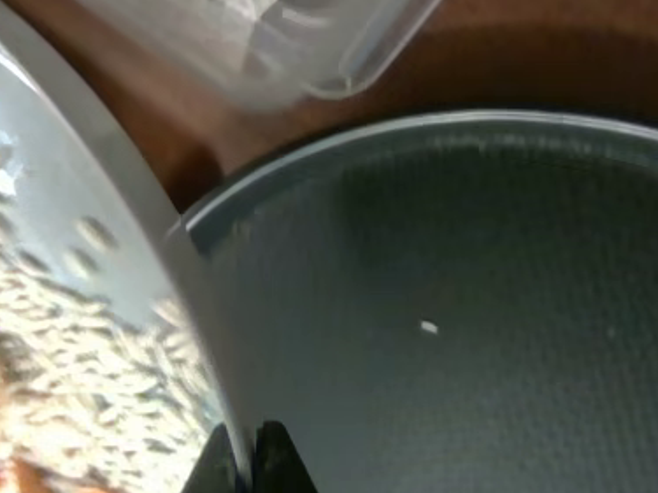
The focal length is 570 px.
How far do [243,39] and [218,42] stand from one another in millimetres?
12

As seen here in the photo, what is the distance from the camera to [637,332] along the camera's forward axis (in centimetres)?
22.4

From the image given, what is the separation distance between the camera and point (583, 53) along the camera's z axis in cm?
21.0

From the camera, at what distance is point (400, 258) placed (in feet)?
0.783

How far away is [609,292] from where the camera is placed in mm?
223

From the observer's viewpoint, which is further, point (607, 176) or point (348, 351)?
point (348, 351)

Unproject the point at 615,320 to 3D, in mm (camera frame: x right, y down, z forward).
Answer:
(105, 27, 225)

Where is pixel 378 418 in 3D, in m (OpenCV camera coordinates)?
(0.021, 0.077, 0.259)

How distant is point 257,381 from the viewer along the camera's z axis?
27.0 centimetres

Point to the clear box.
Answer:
(306, 39)

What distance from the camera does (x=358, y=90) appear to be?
230 millimetres

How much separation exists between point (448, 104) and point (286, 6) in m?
0.073

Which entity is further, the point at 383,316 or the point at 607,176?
the point at 383,316

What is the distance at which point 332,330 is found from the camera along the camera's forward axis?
254 mm

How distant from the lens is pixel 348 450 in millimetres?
266

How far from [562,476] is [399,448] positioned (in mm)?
66

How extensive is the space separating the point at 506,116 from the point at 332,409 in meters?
0.145

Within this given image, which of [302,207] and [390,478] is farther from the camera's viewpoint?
[390,478]
